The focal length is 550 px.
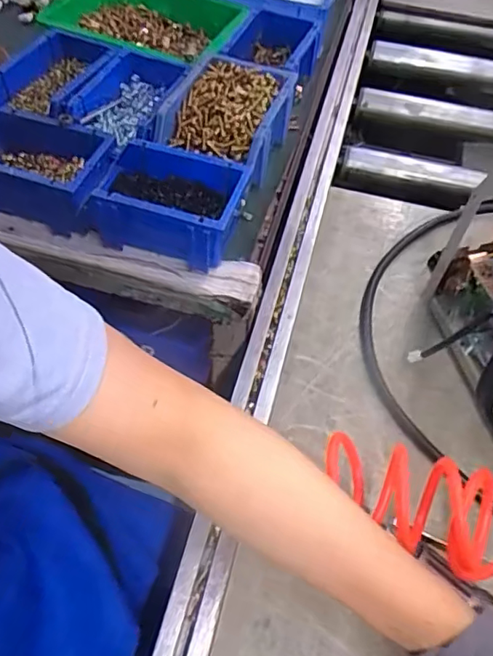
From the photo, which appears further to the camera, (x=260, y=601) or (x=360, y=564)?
(x=260, y=601)

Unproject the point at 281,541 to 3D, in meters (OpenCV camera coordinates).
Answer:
(0.021, 0.130, 0.332)

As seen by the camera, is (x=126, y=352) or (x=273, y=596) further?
(x=273, y=596)

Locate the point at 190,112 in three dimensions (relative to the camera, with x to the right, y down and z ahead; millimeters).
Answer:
(-65, -253, 639)

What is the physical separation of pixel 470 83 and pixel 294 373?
707 millimetres

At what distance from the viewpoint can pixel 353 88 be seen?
0.839 metres

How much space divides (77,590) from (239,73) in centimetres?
59.3

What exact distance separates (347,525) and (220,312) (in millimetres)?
288

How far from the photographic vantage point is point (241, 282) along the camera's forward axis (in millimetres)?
566

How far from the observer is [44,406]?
27.9 centimetres

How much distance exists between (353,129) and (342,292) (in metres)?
0.401

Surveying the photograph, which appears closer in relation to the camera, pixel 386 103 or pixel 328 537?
pixel 328 537

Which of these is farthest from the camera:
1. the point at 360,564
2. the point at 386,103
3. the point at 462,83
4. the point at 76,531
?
the point at 462,83

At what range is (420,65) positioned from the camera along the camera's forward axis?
0.947 meters

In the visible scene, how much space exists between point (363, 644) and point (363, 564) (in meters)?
0.132

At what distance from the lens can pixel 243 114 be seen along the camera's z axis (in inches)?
24.48

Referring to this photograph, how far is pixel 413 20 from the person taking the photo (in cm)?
103.0

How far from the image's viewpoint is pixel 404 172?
2.489ft

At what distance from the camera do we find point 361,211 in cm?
67.7

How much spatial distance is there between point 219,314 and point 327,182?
10.13 inches

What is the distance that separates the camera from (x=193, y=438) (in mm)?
335

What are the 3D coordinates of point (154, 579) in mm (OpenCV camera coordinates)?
(-86, 236, 511)

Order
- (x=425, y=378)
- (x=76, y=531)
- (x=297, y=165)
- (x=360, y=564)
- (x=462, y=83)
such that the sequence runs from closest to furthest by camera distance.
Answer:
(x=360, y=564), (x=76, y=531), (x=425, y=378), (x=297, y=165), (x=462, y=83)
